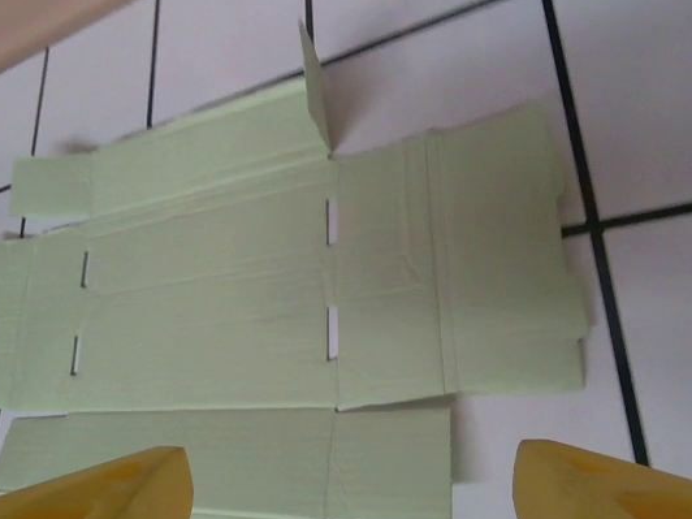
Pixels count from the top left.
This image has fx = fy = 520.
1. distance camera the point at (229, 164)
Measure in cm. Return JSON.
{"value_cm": 24.3}
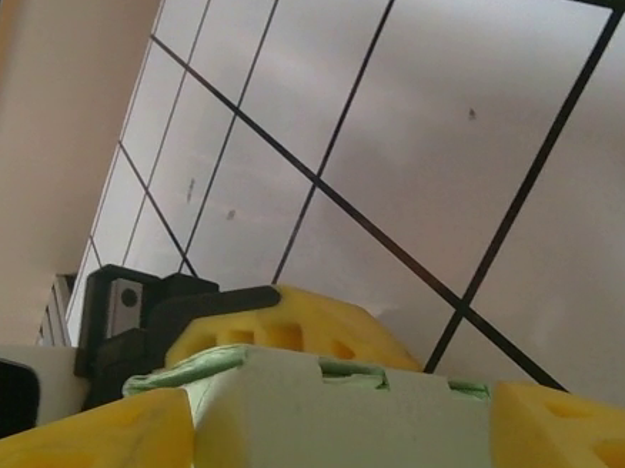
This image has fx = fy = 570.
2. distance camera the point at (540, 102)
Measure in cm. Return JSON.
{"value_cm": 16.7}
